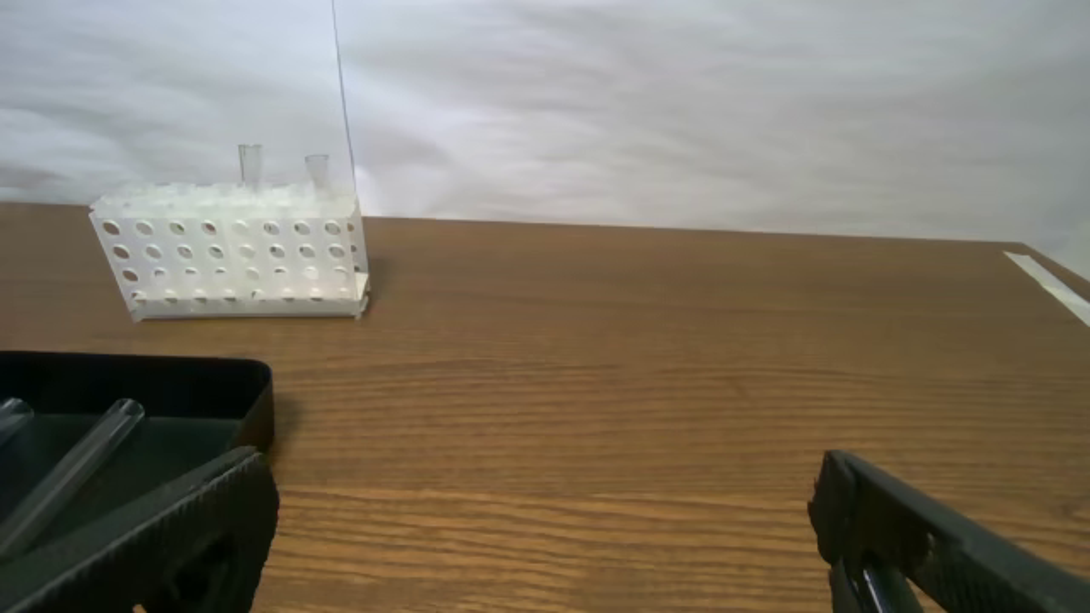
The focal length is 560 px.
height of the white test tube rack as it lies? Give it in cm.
In this pose, the height of the white test tube rack is 9.4 cm.

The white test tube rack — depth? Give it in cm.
The distance between the camera and the white test tube rack comes out to 41.5 cm.

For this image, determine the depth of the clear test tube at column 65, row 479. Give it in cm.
The distance from the camera to the clear test tube at column 65, row 479 is 29.2 cm.

